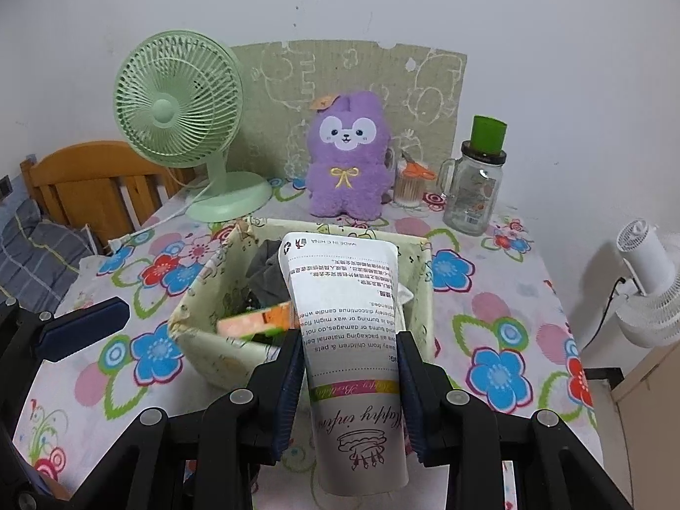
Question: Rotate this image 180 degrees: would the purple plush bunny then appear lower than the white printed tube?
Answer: yes

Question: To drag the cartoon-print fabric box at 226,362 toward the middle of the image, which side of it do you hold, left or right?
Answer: right

